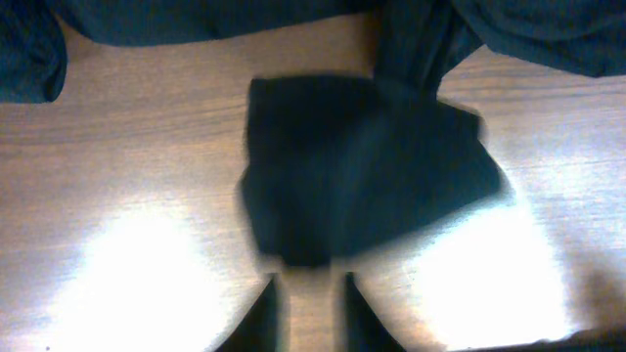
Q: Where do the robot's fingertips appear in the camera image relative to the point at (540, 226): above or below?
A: below
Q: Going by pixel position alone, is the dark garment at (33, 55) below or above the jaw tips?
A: above
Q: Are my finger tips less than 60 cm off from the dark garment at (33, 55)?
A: yes
